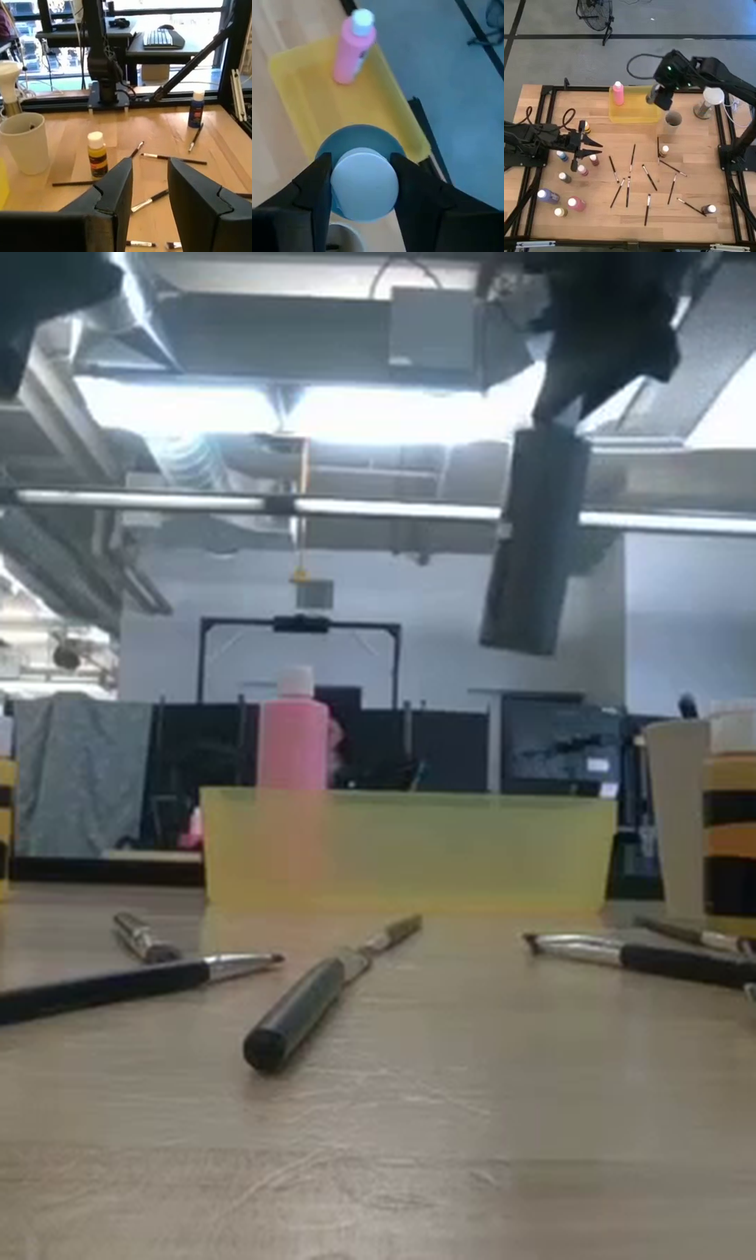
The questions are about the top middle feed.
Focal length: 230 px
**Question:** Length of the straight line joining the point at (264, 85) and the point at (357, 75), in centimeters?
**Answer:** 18 centimeters

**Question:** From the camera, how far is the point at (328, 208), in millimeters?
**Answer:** 86 millimeters

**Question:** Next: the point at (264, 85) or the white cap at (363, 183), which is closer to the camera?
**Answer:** the white cap at (363, 183)

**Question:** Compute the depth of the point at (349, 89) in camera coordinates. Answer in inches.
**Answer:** 17 inches

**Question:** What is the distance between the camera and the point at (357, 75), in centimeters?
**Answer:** 45 centimeters

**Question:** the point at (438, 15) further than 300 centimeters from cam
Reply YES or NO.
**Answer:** NO

